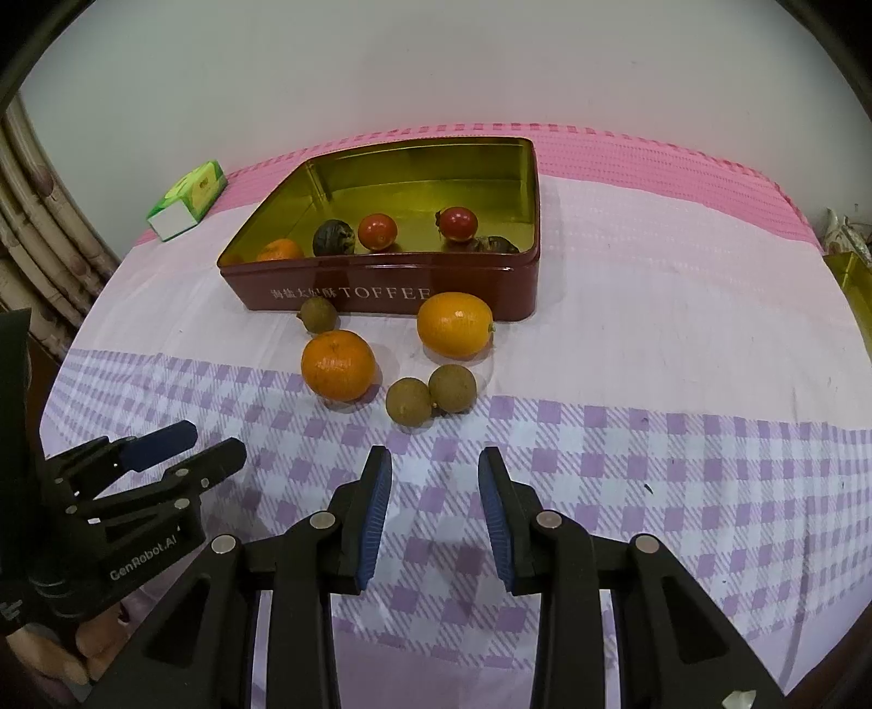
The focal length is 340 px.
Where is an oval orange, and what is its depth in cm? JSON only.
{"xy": [455, 325], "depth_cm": 17.0}
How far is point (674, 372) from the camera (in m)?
0.162
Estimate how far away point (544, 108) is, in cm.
33.0
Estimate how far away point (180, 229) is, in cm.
39.3
